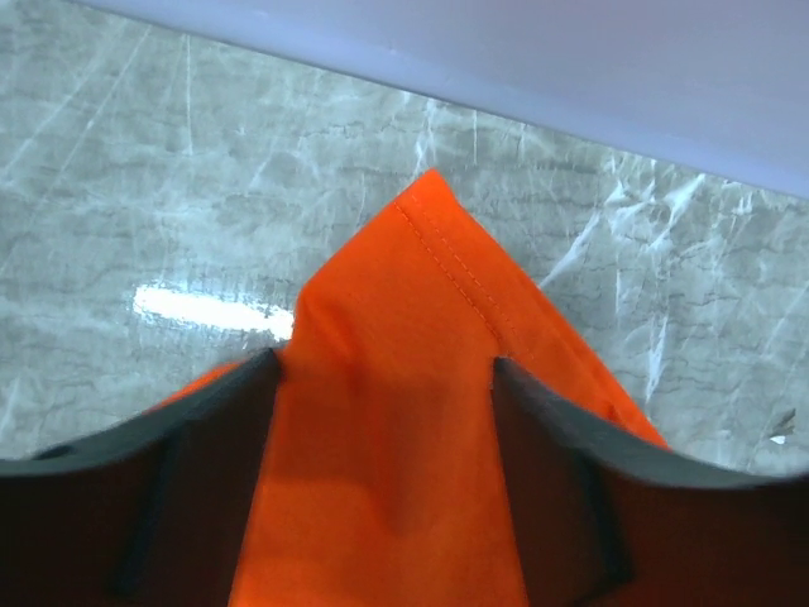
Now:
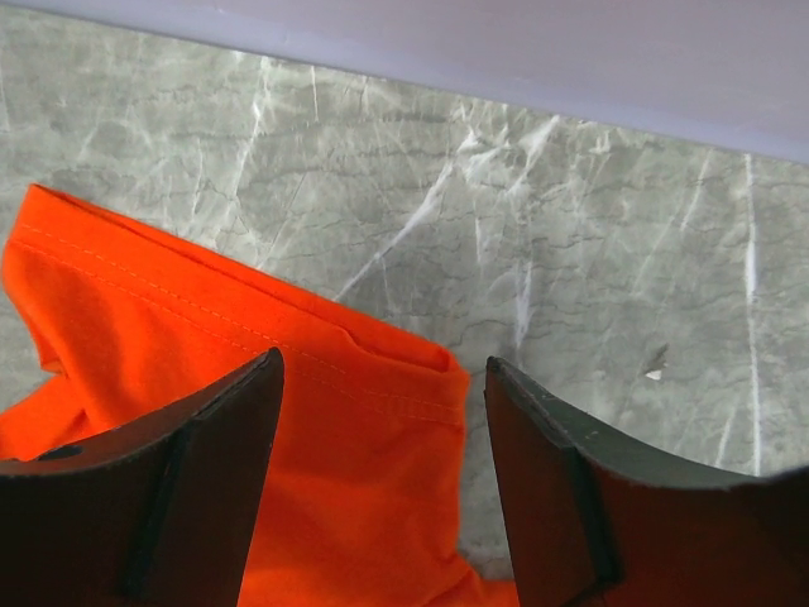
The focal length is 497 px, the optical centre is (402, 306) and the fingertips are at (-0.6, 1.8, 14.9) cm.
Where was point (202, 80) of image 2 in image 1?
[371, 117]
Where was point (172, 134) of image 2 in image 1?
[339, 168]
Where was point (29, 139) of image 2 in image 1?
[208, 164]
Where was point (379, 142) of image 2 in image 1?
[532, 189]
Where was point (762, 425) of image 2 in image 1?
out of view
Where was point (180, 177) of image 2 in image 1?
[343, 209]
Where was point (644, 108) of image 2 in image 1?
[789, 172]
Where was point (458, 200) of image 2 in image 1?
[602, 251]
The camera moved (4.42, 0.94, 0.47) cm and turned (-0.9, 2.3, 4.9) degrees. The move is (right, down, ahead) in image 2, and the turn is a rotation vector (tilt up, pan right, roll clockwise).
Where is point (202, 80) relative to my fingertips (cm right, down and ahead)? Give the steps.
Same point in image 1: (371, 117)
Lens distortion: small
With the camera's turn undone = (371, 117) rotated by (0.9, -2.3, -4.9) degrees = (334, 111)
Shift in x = 334 - 202 = 132 px
Pixels from centre = 334 - 402 = -68 px
Depth = (focal length * move right - pixels from centre * move ahead) / shift = (497 * 4.42 - (-68) * 0.47) / 132 = (2196.74 - (-31.96)) / 132 = 2228.7 / 132 = 16.9 cm
Right of the camera ~ -6.9 cm
Down from the camera ~ -7.8 cm
Offset = (right, down, depth) - fingertips = (-6.9, -7.8, 16.9) - (-0.6, 1.8, 14.9) = (-6.3, -9.6, 2.0) cm
Between the fingers? no
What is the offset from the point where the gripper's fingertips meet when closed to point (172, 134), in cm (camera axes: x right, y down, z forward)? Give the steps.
Same point in image 1: (339, 168)
Lens distortion: small
With the camera's turn undone = (339, 168) rotated by (0.9, -2.3, -4.9) degrees = (306, 165)
Shift in x = 306 - 172 = 134 px
Pixels from centre = 306 - 402 = -96 px
Depth = (focal length * move right - pixels from centre * move ahead) / shift = (497 * 4.42 - (-96) * 0.47) / 134 = (2196.74 - (-45.12)) / 134 = 2241.86 / 134 = 16.7 cm
Right of the camera ~ -7.9 cm
Down from the camera ~ -5.9 cm
Offset = (right, down, depth) - fingertips = (-7.9, -5.9, 16.7) - (-0.6, 1.8, 14.9) = (-7.3, -7.7, 1.8) cm
Between the fingers? no
